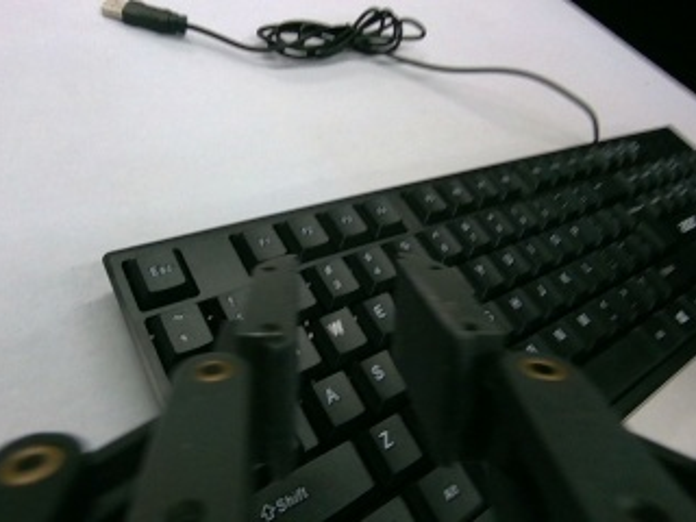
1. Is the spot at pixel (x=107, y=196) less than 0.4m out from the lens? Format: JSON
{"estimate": true}
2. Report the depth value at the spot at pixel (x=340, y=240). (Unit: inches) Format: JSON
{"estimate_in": 7.2}
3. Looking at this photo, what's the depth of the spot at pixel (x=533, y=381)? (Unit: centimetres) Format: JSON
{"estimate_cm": 7.0}
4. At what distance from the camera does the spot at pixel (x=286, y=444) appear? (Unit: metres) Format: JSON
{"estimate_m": 0.078}
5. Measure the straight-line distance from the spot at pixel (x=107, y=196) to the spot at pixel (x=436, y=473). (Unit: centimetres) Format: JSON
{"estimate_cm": 15.6}
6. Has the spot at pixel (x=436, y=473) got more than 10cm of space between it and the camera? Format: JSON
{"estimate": true}
